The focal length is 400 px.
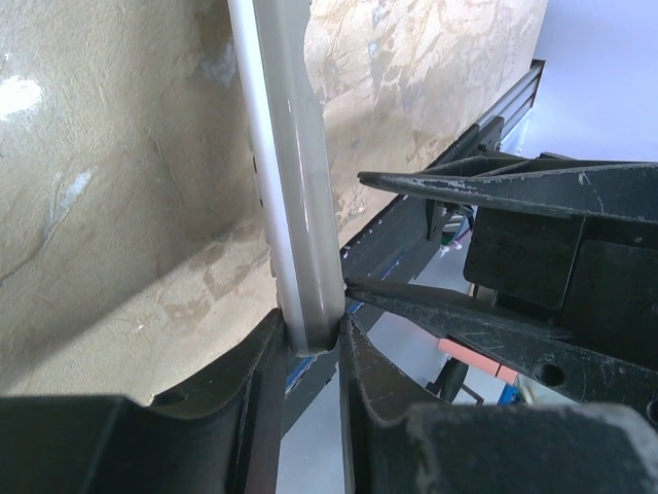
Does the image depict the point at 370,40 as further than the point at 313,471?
No

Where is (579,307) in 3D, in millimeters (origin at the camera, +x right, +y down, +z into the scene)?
(96, 22, 156)

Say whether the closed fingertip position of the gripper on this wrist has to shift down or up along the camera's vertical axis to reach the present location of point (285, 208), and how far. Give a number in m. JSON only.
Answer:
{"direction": "up", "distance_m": 0.036}

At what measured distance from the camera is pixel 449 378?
1995 millimetres

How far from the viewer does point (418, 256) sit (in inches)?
16.35

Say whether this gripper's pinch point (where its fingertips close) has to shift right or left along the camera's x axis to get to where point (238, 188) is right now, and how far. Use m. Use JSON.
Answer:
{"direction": "left", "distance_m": 0.035}

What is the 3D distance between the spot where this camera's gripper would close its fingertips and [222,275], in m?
0.061

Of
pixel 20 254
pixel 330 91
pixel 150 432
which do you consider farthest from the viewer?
pixel 330 91

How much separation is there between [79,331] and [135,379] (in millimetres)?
39

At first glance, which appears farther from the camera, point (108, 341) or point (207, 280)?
point (207, 280)

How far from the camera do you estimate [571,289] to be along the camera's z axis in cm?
15.8

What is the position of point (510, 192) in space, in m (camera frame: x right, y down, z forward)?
(0.060, -0.020, 0.137)

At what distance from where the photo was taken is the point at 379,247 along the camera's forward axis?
0.329m

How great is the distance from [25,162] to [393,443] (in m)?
0.117

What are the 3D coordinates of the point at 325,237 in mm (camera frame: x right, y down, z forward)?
(-3, -4, 122)

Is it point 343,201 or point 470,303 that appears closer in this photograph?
point 470,303

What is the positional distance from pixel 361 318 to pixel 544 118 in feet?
1.692

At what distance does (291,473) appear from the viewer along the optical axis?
34.0 cm

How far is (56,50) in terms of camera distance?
0.336 ft

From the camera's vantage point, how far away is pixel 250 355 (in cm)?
9.6

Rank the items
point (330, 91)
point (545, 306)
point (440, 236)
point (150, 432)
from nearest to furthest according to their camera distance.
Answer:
1. point (150, 432)
2. point (545, 306)
3. point (330, 91)
4. point (440, 236)

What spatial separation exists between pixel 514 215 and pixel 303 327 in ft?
0.363

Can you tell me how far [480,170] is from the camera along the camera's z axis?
0.185 meters

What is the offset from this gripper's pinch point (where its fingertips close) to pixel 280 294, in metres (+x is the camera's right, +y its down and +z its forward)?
(-0.009, -0.011, -0.024)

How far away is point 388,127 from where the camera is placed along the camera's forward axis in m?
0.273

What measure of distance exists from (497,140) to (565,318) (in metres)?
0.392

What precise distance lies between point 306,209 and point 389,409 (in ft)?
0.217
